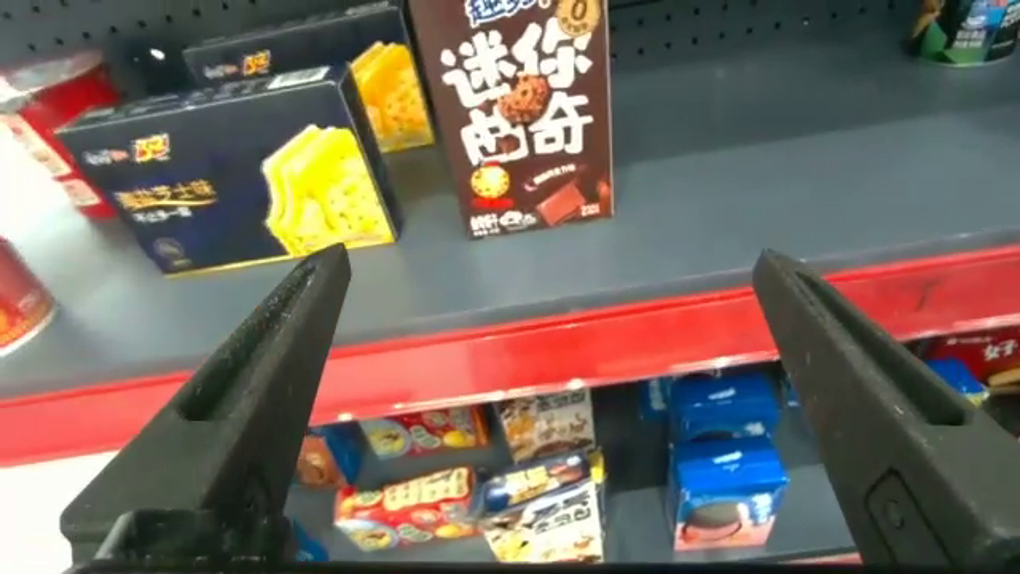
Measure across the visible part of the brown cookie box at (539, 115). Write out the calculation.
True size ≈ 8.8 cm
Opposite edges: (436, 119), (609, 113)
Apparent size = √((609 - 436)² + (119 - 113)²) = 173 px
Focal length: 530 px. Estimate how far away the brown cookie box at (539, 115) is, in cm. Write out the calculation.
Depth = focal length · true size / apparent size = 530 · 8.8 / 173 = 27.0 cm
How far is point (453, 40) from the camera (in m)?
0.237
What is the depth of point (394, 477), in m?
0.633
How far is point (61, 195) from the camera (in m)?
0.421
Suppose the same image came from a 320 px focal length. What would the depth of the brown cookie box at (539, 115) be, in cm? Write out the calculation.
Depth = focal length · true size / apparent size = 320 · 8.8 / 173 = 16.3 cm
